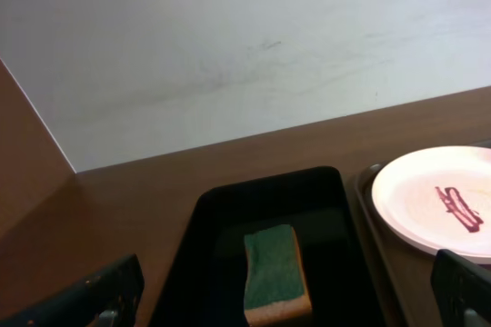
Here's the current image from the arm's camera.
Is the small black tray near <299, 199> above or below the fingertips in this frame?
above

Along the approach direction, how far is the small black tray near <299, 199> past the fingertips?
roughly 26.2 centimeters

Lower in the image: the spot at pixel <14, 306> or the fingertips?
the spot at pixel <14, 306>

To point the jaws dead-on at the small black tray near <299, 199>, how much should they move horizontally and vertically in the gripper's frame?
1.4 centimeters to the right; 14.3 centimeters down

